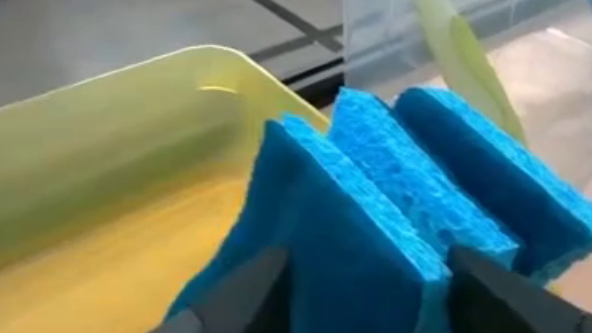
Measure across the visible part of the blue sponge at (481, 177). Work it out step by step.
Actual size ≈ 5.8 cm
Edge pixels: (395, 108), (581, 258)
Apparent size = √((581 − 395)² + (258 − 108)²) = 239 px
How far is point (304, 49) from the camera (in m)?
2.098
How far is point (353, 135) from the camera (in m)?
0.130
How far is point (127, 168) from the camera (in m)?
0.230
